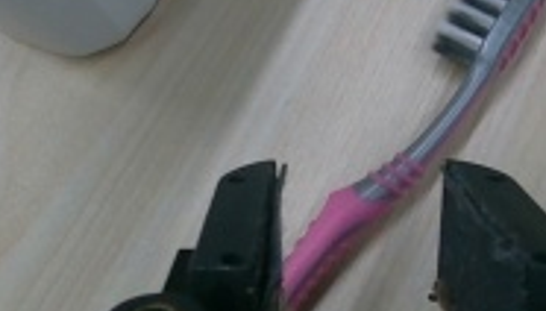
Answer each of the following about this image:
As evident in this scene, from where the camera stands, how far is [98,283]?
16.1 cm

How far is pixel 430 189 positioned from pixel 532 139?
26mm

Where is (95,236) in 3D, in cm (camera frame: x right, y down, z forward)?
(-4.5, 2.1, 16.6)

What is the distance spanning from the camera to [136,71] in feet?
0.585

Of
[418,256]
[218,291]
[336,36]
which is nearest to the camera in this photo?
[218,291]

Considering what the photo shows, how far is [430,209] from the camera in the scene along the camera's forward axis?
146 mm

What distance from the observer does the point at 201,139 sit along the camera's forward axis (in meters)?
0.167

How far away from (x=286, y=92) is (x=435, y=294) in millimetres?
63

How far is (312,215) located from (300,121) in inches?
0.97

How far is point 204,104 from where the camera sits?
6.69 inches

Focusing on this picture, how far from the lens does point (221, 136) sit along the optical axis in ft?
0.543

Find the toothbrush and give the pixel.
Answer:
(432, 148)

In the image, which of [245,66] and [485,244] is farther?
[245,66]

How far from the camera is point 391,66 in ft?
0.524

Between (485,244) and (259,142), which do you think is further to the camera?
(259,142)

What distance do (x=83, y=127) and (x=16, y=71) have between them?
0.030 m

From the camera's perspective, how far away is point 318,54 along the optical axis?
166 millimetres

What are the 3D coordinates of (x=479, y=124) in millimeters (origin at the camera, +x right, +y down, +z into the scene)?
(49, -7, 149)
